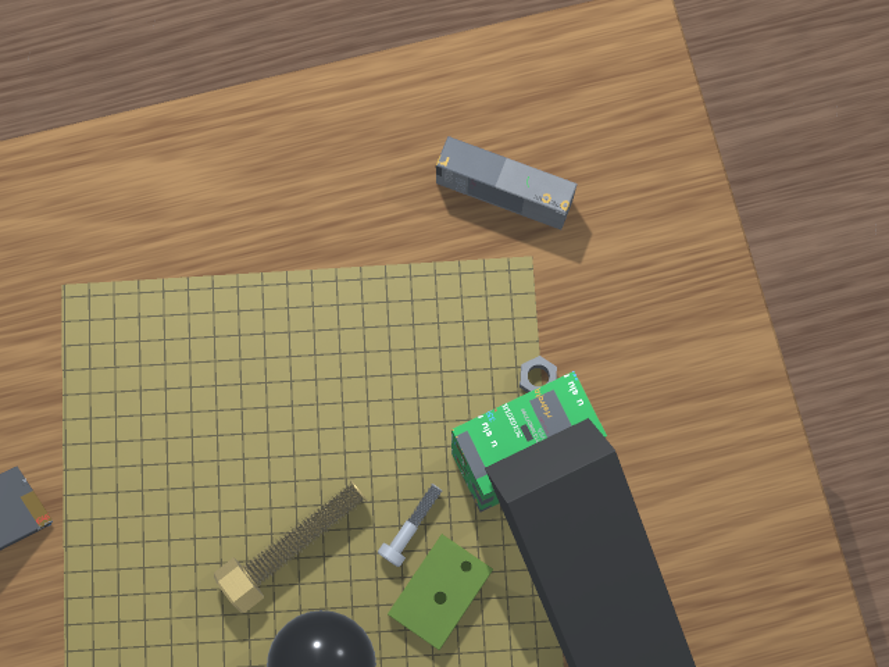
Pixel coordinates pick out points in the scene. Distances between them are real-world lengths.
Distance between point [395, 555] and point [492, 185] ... 11 inches
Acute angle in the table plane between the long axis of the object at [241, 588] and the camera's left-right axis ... 38 degrees
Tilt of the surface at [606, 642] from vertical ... 53 degrees
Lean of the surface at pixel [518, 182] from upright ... 90 degrees
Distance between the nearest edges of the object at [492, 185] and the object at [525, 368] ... 4 inches
